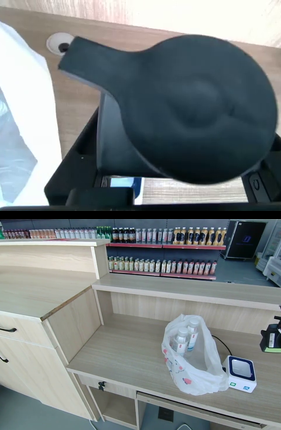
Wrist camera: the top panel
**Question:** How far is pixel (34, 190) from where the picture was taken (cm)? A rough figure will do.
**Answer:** It's roughly 29 centimeters from the lens.

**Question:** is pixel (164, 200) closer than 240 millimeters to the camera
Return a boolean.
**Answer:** false

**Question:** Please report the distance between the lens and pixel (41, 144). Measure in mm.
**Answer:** The depth is 282 millimeters.

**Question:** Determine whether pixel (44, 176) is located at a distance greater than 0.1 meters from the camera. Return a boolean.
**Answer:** true

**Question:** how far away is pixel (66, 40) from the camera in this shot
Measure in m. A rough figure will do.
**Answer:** Roughly 0.41 meters.

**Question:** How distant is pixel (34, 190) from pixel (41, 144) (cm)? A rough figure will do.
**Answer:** ~7 centimeters

